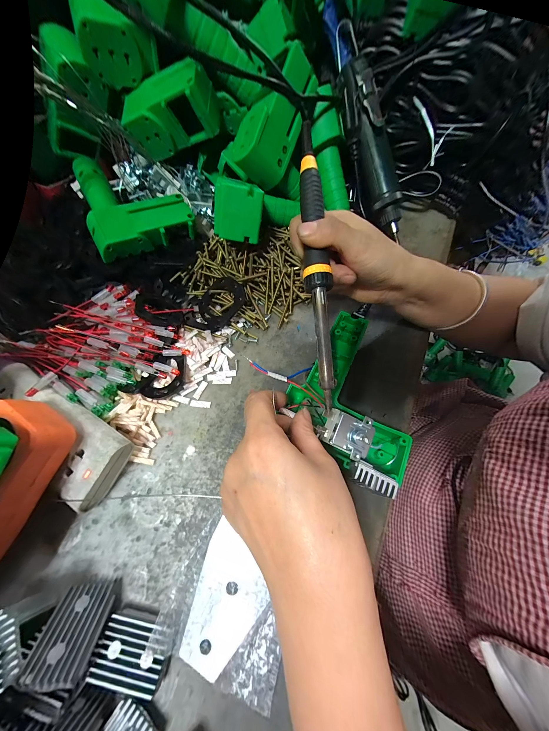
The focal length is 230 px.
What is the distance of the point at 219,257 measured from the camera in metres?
0.297

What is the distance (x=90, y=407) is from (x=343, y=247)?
0.267 metres

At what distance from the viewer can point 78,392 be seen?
0.720 ft

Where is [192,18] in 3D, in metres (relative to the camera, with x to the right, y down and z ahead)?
(-0.078, -0.332, 0.221)

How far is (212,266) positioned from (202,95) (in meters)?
0.175

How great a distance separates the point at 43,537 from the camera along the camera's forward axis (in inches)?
7.56

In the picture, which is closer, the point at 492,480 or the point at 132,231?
the point at 492,480

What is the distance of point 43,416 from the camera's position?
0.180m

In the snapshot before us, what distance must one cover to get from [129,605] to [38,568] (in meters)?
0.084

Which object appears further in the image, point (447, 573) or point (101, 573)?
point (447, 573)

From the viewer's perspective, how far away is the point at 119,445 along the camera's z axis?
0.635ft

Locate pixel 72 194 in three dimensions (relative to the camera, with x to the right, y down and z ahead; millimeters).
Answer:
(-269, -227, 308)

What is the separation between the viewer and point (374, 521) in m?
0.200

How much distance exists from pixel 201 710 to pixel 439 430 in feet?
1.212

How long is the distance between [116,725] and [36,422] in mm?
201

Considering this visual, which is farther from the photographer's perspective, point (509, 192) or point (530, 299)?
point (509, 192)

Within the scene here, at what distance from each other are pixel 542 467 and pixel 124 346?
374 millimetres

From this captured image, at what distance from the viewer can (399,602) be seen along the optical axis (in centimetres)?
27.0

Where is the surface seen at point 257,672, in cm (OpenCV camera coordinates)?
(-1.1, 20.4, 15.4)

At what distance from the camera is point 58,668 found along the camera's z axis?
0.137m

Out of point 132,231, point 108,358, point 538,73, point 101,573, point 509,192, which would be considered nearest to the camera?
point 101,573

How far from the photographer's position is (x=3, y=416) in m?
0.167

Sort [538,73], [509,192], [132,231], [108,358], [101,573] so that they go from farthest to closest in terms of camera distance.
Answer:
[509,192] > [538,73] > [132,231] > [108,358] > [101,573]
